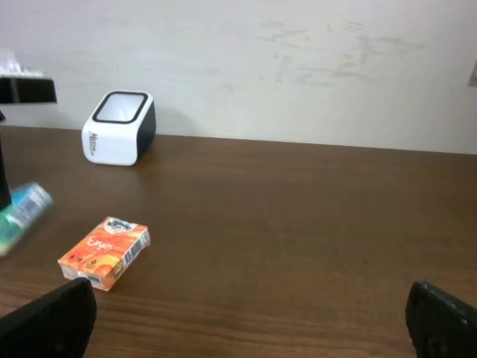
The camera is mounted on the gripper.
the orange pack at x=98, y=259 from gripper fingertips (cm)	25.0
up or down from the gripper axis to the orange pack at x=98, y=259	down
